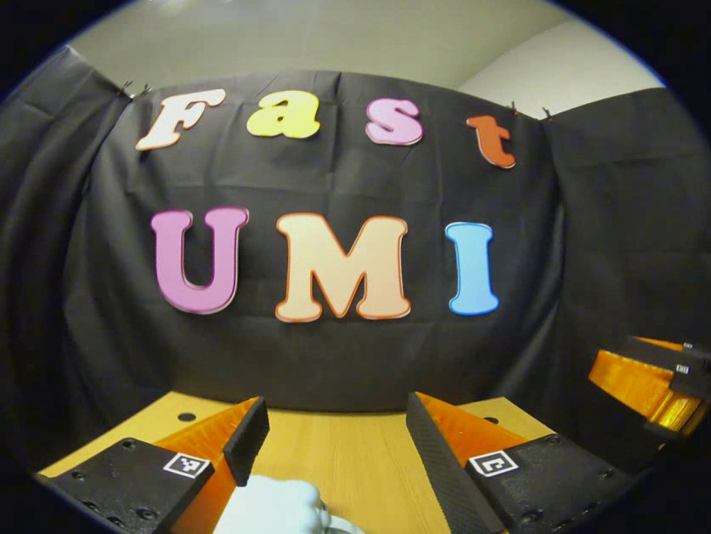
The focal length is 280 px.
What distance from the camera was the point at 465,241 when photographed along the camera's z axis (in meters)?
0.704

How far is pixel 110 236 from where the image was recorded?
0.567 metres

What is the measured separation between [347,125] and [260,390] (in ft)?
2.931

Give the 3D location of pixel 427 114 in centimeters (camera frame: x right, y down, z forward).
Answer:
(23.8, -55.8, 72.5)

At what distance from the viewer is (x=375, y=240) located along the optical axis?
661 millimetres

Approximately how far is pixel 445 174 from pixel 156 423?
109.5 cm

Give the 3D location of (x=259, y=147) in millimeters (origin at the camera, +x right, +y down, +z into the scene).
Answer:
(-252, -370, 637)

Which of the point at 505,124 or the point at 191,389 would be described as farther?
the point at 505,124

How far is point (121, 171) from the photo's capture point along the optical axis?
1.875ft

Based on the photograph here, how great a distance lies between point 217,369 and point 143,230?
0.491m

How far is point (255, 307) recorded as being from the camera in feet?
2.049

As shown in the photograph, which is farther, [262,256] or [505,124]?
[505,124]

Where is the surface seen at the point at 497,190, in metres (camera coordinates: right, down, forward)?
(0.444, -0.277, 0.739)

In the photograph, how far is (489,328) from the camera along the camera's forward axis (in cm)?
69.3

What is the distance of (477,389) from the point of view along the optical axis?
27.31 inches

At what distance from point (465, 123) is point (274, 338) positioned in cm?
95.3

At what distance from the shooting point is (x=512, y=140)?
78.6 cm

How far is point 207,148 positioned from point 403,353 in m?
0.834

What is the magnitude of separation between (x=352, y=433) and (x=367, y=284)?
0.424 metres

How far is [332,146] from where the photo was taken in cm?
66.9
